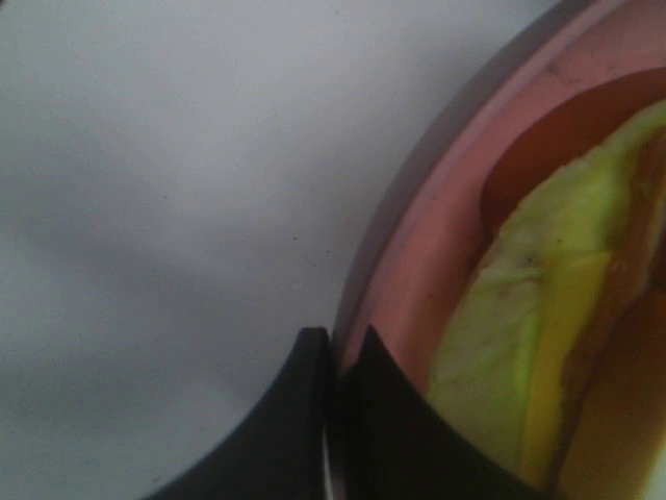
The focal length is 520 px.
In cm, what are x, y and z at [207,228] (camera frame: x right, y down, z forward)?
(-4.7, -0.1, 19.6)

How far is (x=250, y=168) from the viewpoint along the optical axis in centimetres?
19.4

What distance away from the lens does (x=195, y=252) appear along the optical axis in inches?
7.79

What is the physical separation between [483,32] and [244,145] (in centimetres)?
10.7

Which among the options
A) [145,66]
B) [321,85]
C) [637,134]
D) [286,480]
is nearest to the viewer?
[286,480]

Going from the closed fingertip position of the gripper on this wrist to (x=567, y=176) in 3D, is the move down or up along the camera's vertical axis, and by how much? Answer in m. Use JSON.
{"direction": "up", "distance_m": 0.043}

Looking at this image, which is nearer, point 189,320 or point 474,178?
point 474,178

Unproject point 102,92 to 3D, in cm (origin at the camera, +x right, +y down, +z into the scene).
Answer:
(-7.4, -4.4, 16.8)

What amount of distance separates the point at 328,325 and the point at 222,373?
1.96 inches

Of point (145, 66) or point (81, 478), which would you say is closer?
point (145, 66)

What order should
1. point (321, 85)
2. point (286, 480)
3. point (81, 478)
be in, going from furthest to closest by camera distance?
1. point (81, 478)
2. point (321, 85)
3. point (286, 480)

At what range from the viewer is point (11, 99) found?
16.0cm

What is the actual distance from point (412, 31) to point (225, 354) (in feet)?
0.49

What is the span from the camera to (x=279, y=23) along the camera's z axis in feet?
0.59

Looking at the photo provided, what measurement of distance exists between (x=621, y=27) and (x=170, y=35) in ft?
0.42

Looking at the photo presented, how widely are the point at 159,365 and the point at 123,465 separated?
4.9cm

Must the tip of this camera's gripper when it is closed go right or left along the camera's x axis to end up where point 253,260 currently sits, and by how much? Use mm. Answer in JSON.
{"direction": "left", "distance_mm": 32}

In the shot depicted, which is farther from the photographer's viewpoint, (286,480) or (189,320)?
(189,320)

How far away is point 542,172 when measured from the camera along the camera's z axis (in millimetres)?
116

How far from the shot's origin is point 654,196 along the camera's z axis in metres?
0.12

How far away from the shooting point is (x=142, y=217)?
0.19m

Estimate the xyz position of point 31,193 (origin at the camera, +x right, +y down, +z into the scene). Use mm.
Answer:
(-98, -12, 171)

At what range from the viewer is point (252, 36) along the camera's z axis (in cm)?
17.9

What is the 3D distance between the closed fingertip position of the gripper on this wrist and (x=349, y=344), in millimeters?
20

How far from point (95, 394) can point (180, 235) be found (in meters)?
0.07

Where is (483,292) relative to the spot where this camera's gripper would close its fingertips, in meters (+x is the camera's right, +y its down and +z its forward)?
(0.035, -0.017, 0.001)

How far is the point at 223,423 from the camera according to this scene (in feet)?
0.76
